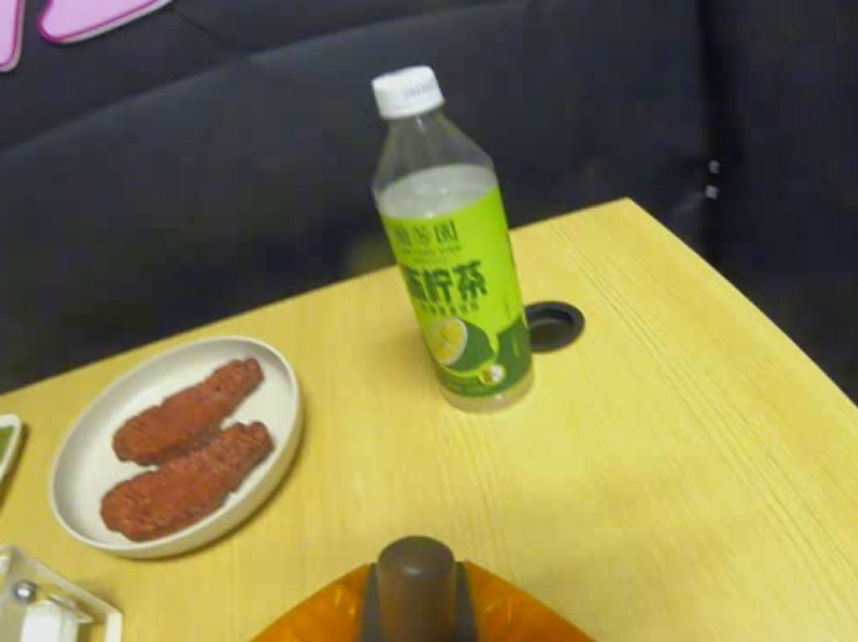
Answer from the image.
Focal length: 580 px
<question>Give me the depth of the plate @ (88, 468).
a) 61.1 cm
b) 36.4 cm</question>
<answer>b</answer>
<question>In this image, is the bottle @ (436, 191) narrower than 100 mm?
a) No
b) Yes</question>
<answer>b</answer>
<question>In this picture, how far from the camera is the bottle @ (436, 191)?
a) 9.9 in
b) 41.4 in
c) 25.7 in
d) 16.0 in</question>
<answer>a</answer>
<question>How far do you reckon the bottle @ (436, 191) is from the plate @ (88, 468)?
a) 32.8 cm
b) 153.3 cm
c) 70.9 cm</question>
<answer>a</answer>
